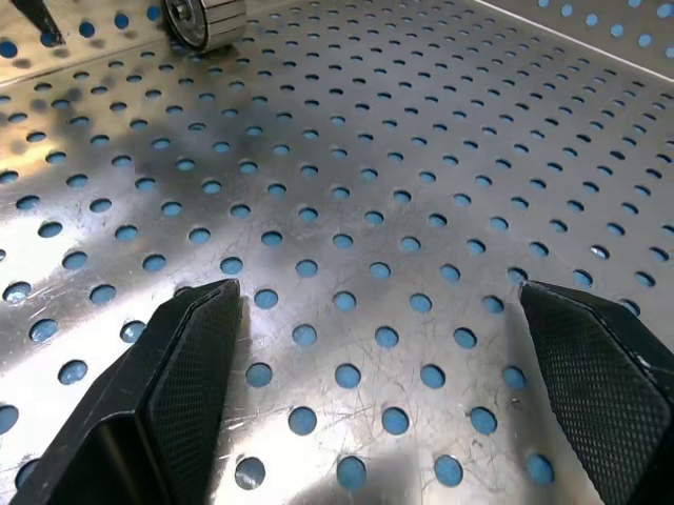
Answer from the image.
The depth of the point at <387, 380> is 0.10 meters.
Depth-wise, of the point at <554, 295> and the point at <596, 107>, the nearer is the point at <554, 295>.
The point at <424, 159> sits 0.16 meters from the camera.
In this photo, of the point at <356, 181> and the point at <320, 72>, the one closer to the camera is the point at <356, 181>.
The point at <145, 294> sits 0.11 meters from the camera.
